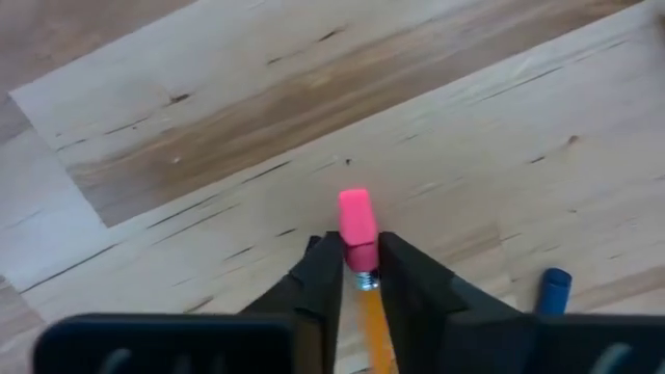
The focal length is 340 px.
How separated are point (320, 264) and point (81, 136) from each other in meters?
0.073

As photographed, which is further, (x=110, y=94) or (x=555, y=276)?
(x=555, y=276)

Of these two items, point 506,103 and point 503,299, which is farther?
point 503,299

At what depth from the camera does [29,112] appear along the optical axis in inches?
3.46

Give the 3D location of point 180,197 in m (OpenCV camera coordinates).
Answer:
(-0.045, 0.002, 0.097)

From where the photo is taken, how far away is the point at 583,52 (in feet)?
0.281

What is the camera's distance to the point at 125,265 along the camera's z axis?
104mm

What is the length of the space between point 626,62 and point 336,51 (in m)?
0.076

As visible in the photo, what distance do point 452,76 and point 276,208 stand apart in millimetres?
60

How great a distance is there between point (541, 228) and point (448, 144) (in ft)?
0.135

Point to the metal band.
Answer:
[369, 282]

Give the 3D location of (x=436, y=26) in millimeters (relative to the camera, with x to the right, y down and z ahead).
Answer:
(25, -41, 83)

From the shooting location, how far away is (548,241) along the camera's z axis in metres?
0.104

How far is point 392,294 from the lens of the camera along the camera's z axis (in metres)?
0.086

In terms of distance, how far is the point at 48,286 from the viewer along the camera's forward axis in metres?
0.106

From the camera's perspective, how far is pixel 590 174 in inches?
3.82

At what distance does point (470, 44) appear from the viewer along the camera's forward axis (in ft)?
0.277
